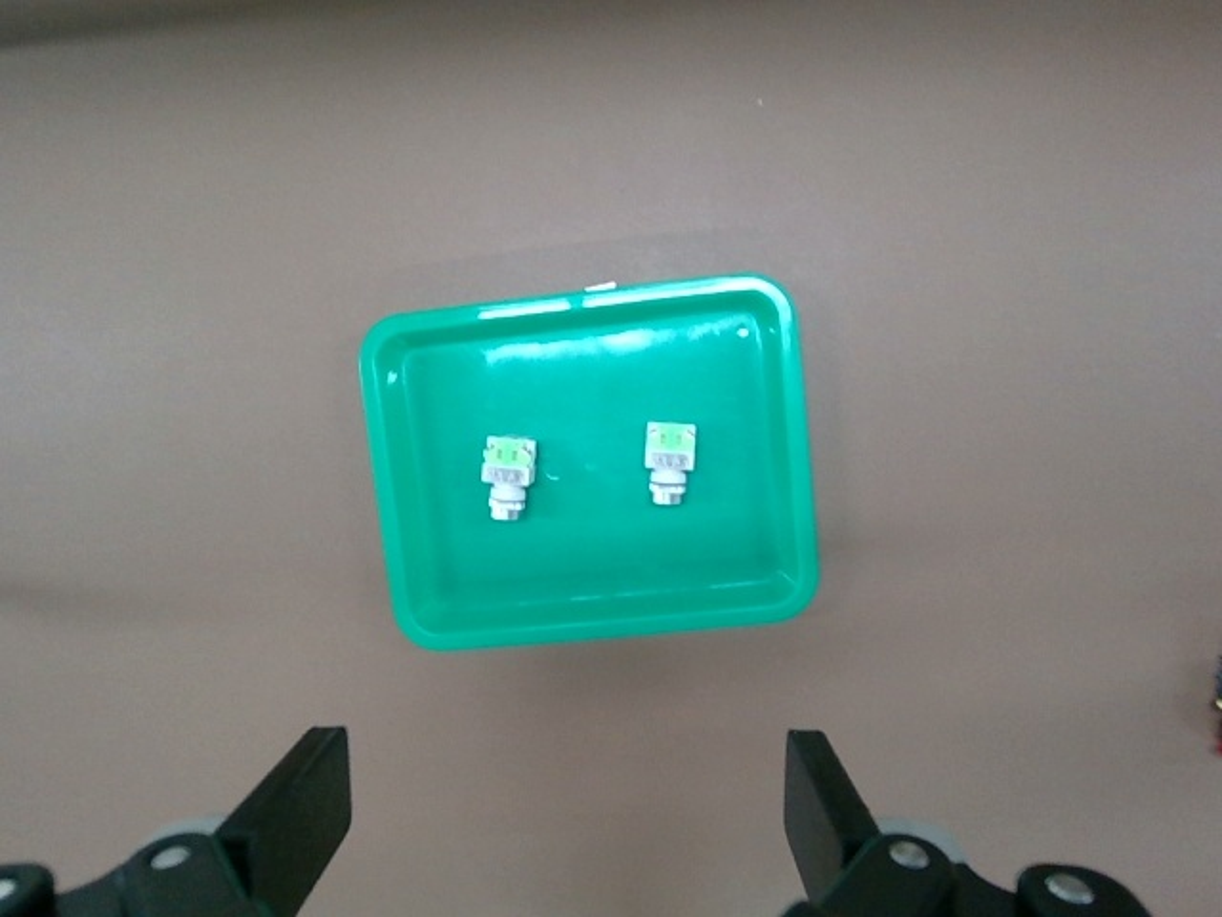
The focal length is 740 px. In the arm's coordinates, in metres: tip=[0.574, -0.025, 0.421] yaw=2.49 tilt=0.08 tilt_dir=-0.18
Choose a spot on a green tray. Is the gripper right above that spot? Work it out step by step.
Green tray: pixel (569, 371)
Spot straight below the gripper: (640, 478)
Offset right in the image ≈ -0.055 m
Offset up in the image ≈ 0.085 m
Image right, in the arm's axes = (cos(yaw), sin(yaw)) = (cos(2.49), sin(2.49)) = (-0.795, 0.606)
Image up, in the arm's axes = (-sin(yaw), cos(yaw)) = (-0.606, -0.795)
Move = offset right × image right + offset up × image up = -0.055 × (-0.795, 0.606) + 0.085 × (-0.606, -0.795) = (-0.008, -0.101) m
Goal = tip + move = (0.574, -0.025) + (-0.008, -0.101) = (0.566, -0.126) m
Distance to move = √((-0.008)² + (-0.101)²) = 0.101 m
Lined up (within 0.02 m)? 0.101 ≥ 0.02, so no
